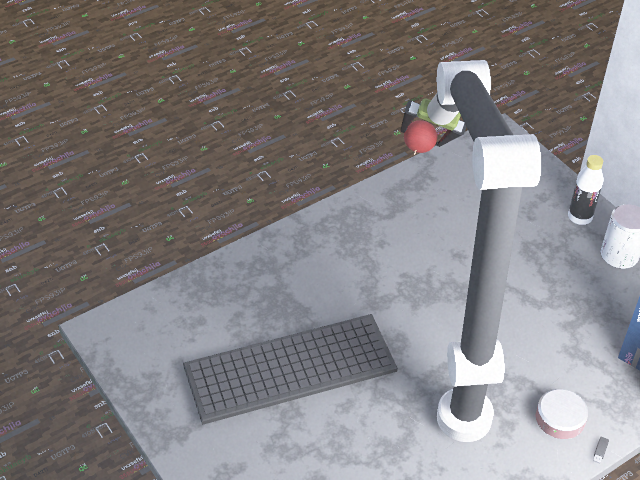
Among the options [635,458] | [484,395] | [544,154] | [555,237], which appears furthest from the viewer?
[635,458]

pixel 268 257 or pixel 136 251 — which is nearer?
pixel 268 257

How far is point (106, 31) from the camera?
13.555 feet

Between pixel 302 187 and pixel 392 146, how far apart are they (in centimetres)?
35.6

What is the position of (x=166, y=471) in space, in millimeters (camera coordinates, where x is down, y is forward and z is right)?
(382, 1868, -254)

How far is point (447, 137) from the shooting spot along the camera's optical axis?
212.9cm

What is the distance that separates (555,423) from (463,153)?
70.6 cm

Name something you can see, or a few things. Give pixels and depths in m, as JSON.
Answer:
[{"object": "plug", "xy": [600, 449], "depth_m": 1.902}]

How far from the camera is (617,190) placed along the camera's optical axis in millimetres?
2802

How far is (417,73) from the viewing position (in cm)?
400.1

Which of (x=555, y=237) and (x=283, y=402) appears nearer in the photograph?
(x=283, y=402)

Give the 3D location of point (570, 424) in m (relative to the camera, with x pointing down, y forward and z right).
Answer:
(0.311, 1.903, 0.422)

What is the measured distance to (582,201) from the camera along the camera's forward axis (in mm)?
2222

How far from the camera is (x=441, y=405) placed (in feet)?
6.314

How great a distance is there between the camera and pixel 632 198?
276.7 centimetres

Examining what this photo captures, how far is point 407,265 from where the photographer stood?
7.168 feet

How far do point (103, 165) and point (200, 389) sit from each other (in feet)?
6.021

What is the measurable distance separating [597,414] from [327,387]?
47.0 centimetres
